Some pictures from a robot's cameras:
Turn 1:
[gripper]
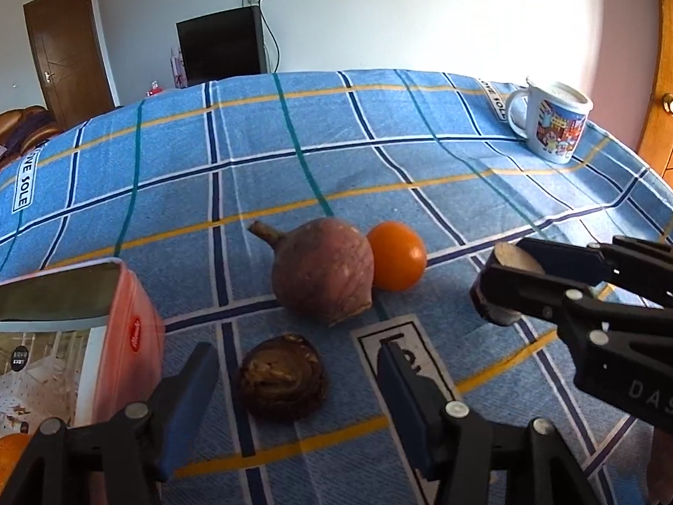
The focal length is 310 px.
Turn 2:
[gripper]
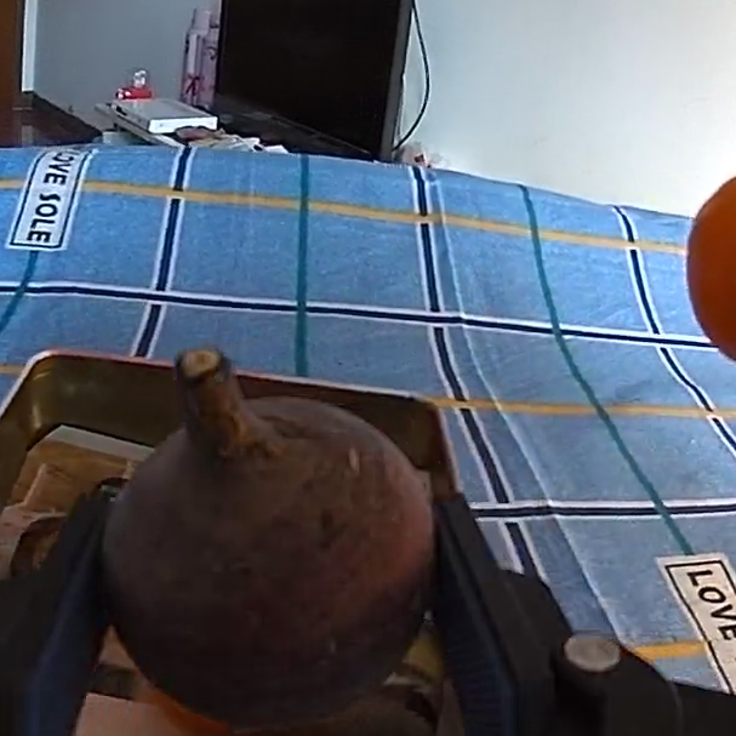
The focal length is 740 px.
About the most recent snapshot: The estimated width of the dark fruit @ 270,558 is 1.8 inches.
